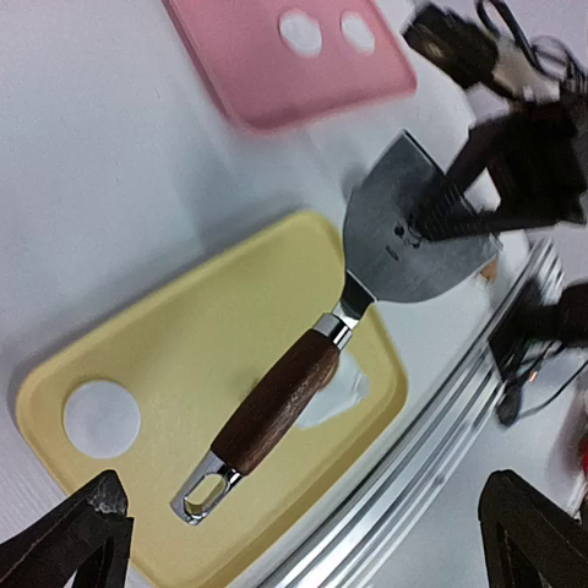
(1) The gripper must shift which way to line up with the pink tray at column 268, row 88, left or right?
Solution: left
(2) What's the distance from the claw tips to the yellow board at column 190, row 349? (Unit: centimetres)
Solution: 21.3
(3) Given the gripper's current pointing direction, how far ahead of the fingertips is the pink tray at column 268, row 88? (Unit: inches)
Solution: 13.0
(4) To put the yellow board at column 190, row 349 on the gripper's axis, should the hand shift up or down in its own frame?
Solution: down
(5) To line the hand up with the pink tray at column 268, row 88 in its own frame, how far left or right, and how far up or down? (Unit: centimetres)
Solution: left by 4.1 / up by 9.9
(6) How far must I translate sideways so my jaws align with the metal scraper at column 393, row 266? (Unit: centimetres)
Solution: right by 4.4
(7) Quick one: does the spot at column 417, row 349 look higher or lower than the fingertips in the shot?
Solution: higher
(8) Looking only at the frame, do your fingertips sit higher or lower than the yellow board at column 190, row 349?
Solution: lower
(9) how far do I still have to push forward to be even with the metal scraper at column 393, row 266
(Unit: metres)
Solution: 0.148
